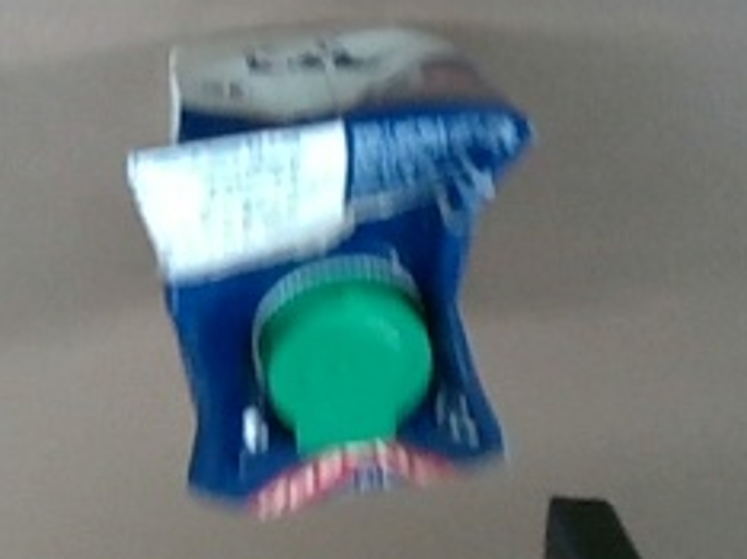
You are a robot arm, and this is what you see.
(1) Before I do anything, I need to know how wide the green cap is.
Solution: It measures about 2.7cm.
(2) Give me the range from the camera to the green cap.
Solution: Estimated at 19.9cm.
